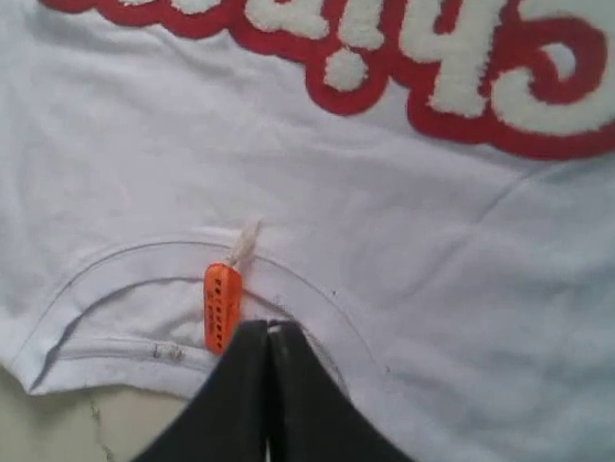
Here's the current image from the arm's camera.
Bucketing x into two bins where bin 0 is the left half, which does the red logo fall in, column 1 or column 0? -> column 1
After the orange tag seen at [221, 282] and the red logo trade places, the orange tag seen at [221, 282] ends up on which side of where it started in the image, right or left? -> right
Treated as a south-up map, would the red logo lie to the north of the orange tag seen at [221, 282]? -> no
